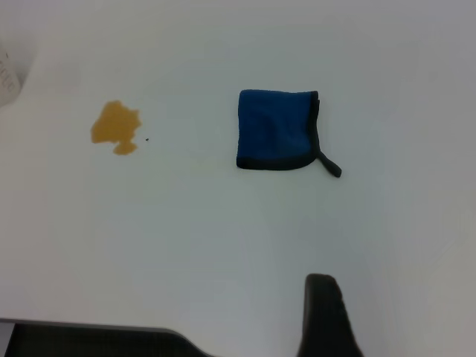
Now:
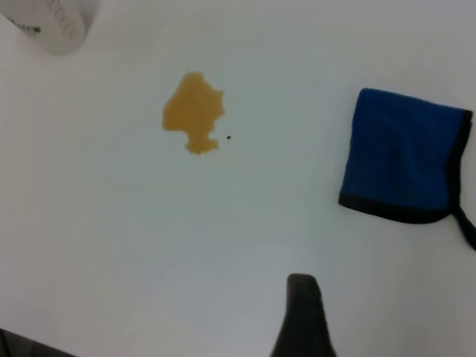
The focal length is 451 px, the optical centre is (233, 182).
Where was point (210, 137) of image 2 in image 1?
[131, 142]
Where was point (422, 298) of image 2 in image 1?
[306, 215]
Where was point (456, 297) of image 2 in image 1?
[330, 209]
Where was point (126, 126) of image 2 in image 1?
[62, 145]
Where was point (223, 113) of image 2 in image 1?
[140, 124]
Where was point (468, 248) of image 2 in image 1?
[332, 177]
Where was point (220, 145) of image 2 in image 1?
[140, 145]
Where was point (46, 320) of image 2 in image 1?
[9, 297]
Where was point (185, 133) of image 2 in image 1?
[111, 142]
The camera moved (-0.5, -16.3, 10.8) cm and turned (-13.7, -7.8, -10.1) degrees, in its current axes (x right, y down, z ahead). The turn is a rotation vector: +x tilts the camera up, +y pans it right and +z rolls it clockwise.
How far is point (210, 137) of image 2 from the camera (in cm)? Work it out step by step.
Match in image 1: (131, 142)
Lens distortion: small
Corrected for the turn = (131, 142) rotated by (13.7, 7.8, 10.1) degrees = (209, 18)
Parallax in y = 18 - 137 = -119 px
Pixels from centre = 18 - 182 = -164 px
Depth = (focal length · move down - pixels from centre · move ahead) / parallax = (451 · (-16.3) - (-164) · 10.8) / (-119) = (-7351.3 - (-1771.2)) / (-119) = -5580.1 / (-119) = 46.9 cm
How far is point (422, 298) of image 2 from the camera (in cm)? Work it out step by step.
Match in image 1: (306, 215)
Lens distortion: small
Corrected for the turn = (306, 215) rotated by (13.7, 7.8, 10.1) degrees = (374, 125)
Parallax in y = 125 - 298 = -173 px
Pixels from centre = 125 - 182 = -57 px
Depth = (focal length · move down - pixels from centre · move ahead) / parallax = (451 · (-16.3) - (-57) · 10.8) / (-173) = (-7351.3 - (-615.6)) / (-173) = -6735.7 / (-173) = 38.9 cm
